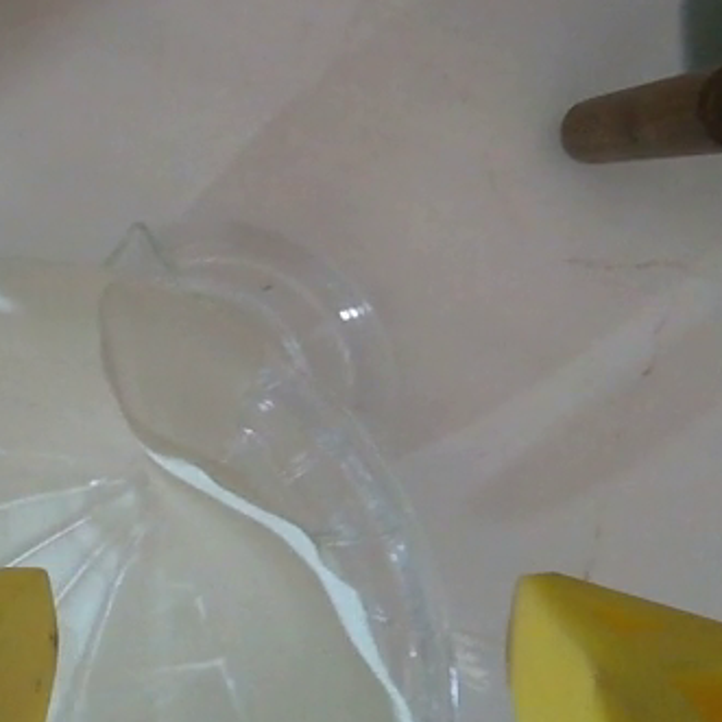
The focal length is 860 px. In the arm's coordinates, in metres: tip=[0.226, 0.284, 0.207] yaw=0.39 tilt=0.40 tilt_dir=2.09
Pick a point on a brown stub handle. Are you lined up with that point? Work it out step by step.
Brown stub handle: at (718, 110)
Spot straight below the gripper: (311, 367)
Error right in the picture ≈ 0.087 m
Error up in the picture ≈ 0.070 m
Picture right, in the arm's axes = (cos(yaw), sin(yaw)) = (cos(0.39), sin(0.39)) = (0.925, 0.380)
Picture up, in the arm's axes = (-sin(yaw), cos(yaw)) = (-0.380, 0.925)
Move = error right · picture right + error up · picture up = 0.087 · (0.925, 0.380) + 0.070 · (-0.380, 0.925) = (0.054, 0.098) m
New position = tip + move = (0.226, 0.284) + (0.054, 0.098) = (0.280, 0.382) m
Length of the move = √(0.054² + 0.098²) = 0.112 m
Lined up (within 0.02 m)? 0.112 ≥ 0.02, so no
